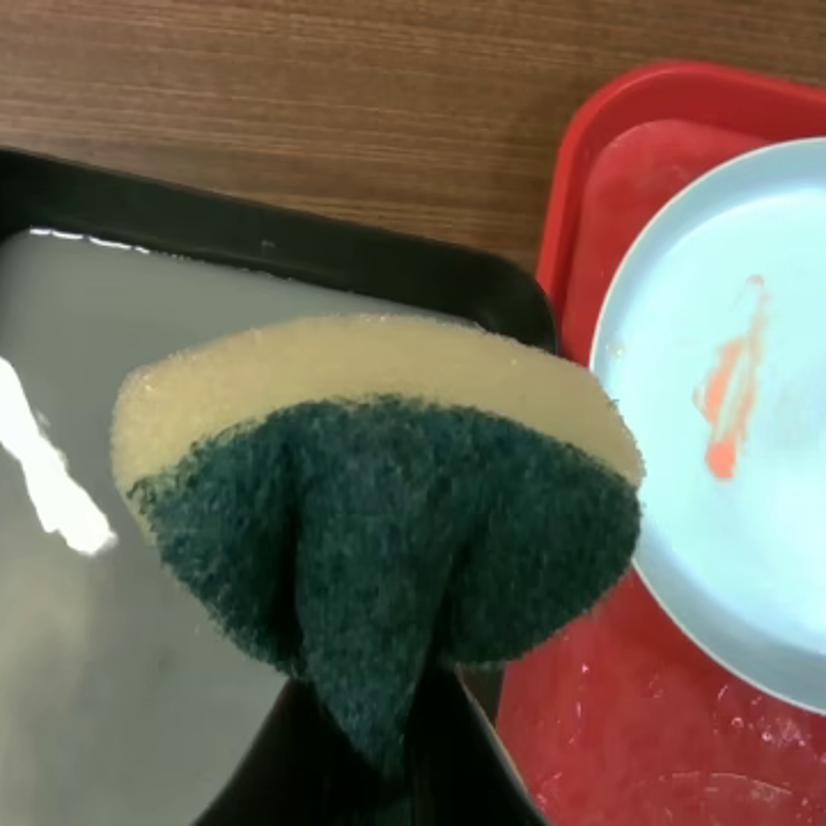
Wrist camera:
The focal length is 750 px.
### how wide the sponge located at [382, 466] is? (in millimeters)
43 millimeters

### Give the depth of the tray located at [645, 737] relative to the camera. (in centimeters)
23.5 centimeters

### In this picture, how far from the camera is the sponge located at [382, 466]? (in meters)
0.070 meters

